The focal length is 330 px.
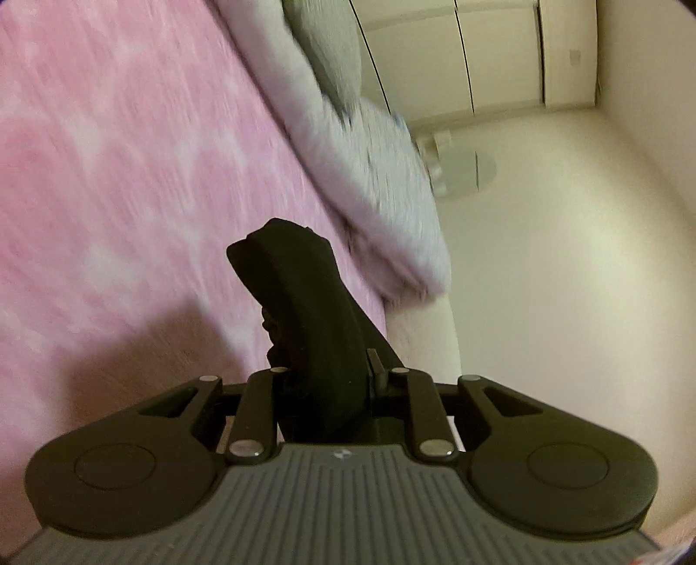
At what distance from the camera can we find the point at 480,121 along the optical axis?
2086mm

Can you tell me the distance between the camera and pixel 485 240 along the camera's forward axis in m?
1.600

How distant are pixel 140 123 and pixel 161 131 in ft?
0.109

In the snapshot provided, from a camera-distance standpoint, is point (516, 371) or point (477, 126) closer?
point (516, 371)

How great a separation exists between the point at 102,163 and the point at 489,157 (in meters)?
2.168

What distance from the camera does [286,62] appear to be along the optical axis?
20.56 inches

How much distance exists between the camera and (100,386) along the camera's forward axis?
173mm

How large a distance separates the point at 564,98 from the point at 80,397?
293.6 cm

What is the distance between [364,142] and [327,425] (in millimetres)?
1015

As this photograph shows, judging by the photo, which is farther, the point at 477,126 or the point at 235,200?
the point at 477,126

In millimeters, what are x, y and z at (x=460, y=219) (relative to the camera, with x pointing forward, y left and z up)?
(1719, -632, 345)

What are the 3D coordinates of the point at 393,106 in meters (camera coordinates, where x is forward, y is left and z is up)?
(1.986, -0.313, 1.188)

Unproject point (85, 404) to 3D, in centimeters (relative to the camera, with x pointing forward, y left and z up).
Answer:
(15.6, 17.7, -8.3)

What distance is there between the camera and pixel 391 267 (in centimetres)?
116.3

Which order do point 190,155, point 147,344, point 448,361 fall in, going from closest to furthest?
point 147,344
point 190,155
point 448,361

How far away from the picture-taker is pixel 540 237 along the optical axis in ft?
4.948

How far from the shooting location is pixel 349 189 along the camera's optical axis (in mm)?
800

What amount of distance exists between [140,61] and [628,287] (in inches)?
75.42

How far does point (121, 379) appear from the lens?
193 mm

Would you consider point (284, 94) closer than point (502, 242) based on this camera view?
Yes

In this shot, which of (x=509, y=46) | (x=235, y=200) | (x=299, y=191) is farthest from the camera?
(x=509, y=46)

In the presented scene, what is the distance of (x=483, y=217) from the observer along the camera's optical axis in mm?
1678

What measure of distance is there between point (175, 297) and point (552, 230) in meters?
1.788
